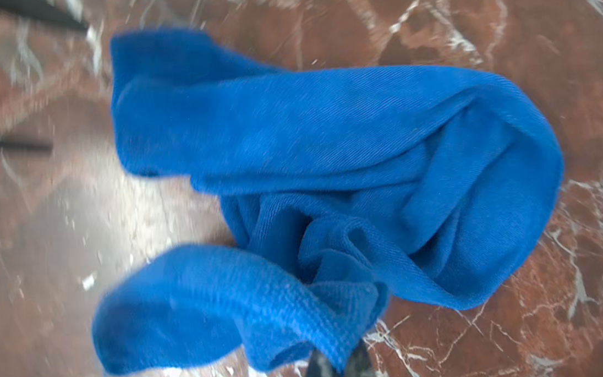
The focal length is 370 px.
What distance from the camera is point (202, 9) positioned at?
10.74 inches

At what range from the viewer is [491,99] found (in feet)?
0.739

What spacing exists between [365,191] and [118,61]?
0.609 ft

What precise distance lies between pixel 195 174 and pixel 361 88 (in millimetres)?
113

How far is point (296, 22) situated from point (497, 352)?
25.0 centimetres

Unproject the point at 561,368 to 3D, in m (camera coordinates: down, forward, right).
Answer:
(0.106, 0.238, 0.167)

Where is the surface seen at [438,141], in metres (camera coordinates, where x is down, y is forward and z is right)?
(-0.029, 0.236, 0.090)

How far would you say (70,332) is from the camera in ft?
0.943

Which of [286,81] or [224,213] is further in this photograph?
[224,213]

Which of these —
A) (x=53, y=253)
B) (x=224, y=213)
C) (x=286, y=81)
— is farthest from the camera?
(x=53, y=253)

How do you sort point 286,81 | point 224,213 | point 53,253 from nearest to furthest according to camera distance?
point 286,81
point 224,213
point 53,253

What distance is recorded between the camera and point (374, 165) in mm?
237

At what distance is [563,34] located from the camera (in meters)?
0.234

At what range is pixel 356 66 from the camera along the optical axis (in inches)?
10.08

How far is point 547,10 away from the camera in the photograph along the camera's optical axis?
9.26 inches

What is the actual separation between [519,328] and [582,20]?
0.660ft

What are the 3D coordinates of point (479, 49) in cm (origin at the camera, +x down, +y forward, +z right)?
(-9.2, 24.3, 12.6)

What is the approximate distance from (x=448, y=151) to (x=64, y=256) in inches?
10.83

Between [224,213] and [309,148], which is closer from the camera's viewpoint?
[309,148]

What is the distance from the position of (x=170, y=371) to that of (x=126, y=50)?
0.205m

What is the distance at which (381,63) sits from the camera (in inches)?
9.98

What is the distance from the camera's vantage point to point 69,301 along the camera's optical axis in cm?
28.8

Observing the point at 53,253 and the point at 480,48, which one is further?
the point at 53,253
